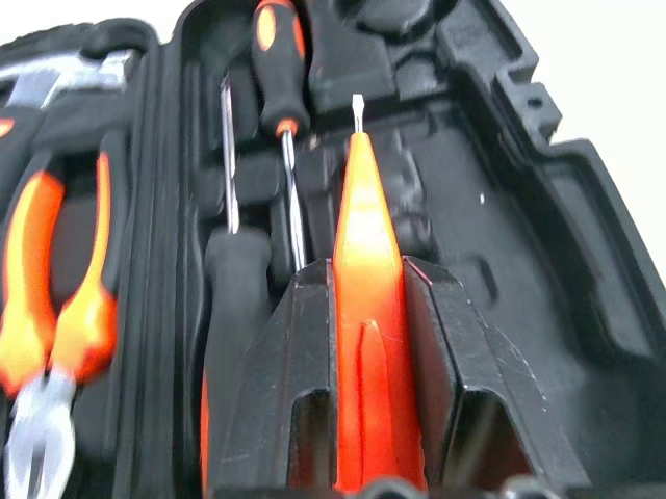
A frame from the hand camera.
I'm trying to tell which is farther from the camera, point <141, 84> or point <162, 297>.
=> Point <141, 84> is further away.
I'm trying to tell which is farther from the camera, point <67, 140> or point <185, 373>.
=> Point <67, 140> is further away.
Estimate the true distance between point <162, 297> and point <185, 373>. (in cm)
=> They're about 2.5 cm apart.
camera to point <172, 325> distance pls
(in cm)
=> About 12.4 cm.
From point <67, 140>, how far is point <523, 313>, in cm?
=> Best guess: 19.3 cm.
How far into the scene is point <523, 313>, counting from the camera, in cm?
=> Point <523, 313> sits about 12.9 cm away.
